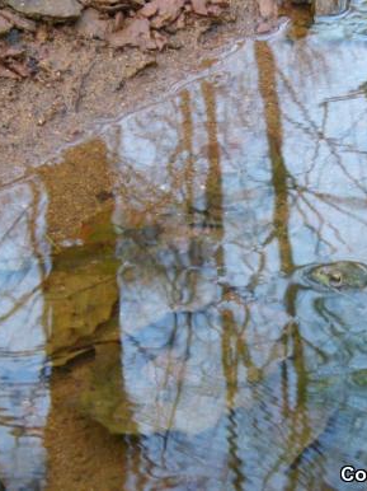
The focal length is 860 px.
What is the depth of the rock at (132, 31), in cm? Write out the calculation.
Edges: (108, 38), (153, 37)
True size ~ 24.7 cm
Apparent size = sqrt((153 - 108)**2 + (38 - 37)**2) = 45 px
Distance from the camera = focal length * true size / apparent size = 860 * 24.7 / 45 = 472.0 cm
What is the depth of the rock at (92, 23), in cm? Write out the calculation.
Edges: (75, 25), (108, 25)
True size ~ 18.0 cm
Apparent size = 108 - 75 = 33 px
Distance from the camera = focal length * true size / apparent size = 860 * 18.0 / 33 = 469.1 cm
